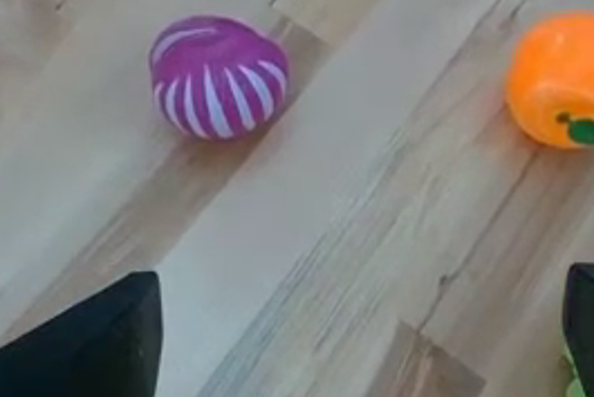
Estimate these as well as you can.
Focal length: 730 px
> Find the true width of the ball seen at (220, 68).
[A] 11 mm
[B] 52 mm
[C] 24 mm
B
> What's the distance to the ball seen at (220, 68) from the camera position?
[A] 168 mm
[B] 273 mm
B
